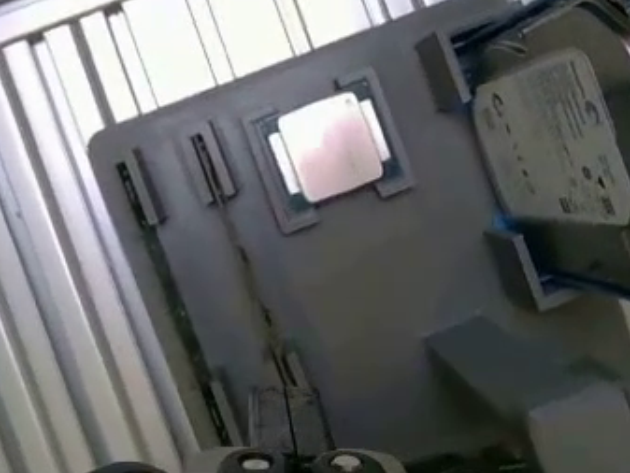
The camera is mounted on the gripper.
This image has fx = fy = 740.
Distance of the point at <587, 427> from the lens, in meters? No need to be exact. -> 0.22 m
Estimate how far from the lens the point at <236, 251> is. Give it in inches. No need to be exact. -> 14 in
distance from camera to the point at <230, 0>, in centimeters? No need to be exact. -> 34 cm
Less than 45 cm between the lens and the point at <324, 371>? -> yes
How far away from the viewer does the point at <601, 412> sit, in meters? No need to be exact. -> 0.22 m
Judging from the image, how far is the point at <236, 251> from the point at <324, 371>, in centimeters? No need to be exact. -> 7 cm
